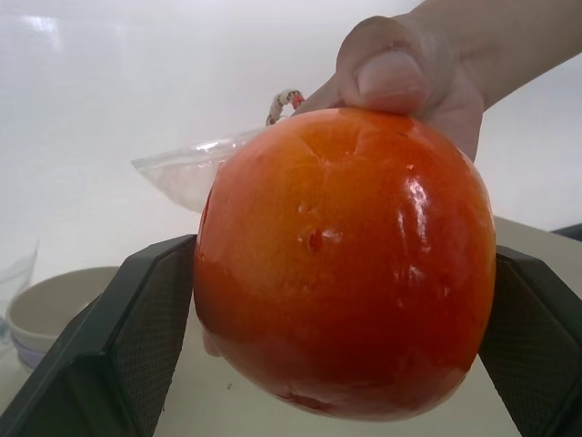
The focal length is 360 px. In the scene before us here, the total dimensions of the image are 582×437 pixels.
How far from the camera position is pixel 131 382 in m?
0.063

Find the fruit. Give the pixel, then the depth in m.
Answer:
(346, 264), 0.064 m

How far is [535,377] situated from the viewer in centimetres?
6.9

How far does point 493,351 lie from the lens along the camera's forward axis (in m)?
0.082

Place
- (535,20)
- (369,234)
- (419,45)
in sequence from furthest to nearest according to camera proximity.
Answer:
(535,20) → (419,45) → (369,234)

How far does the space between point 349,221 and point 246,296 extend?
0.081ft

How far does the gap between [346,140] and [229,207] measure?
0.091ft

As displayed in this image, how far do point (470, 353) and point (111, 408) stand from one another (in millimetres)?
68

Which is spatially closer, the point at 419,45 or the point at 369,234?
the point at 369,234

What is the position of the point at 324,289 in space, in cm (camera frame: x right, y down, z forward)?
(0.6, 1.2, 6.5)

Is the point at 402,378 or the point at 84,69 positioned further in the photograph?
the point at 84,69

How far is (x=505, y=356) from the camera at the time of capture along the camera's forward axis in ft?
0.255

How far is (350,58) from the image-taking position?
0.093 m

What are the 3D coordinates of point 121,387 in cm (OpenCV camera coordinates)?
(-2.9, 2.9, 6.0)

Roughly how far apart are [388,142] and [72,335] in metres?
0.068

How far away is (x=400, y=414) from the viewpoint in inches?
2.86

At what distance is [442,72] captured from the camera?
12.0 cm

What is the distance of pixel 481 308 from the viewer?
0.070 m
